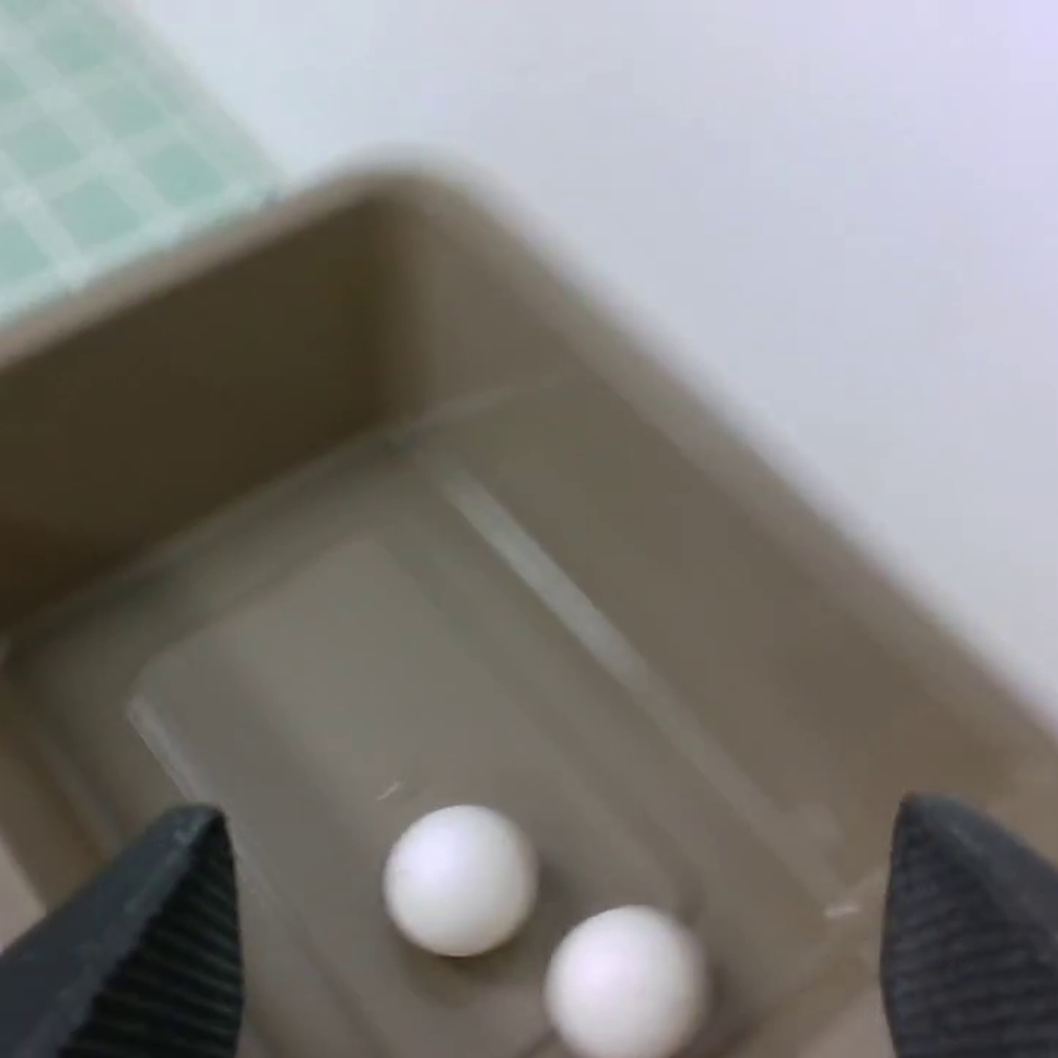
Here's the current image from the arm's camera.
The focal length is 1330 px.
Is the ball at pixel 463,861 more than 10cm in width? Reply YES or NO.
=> NO
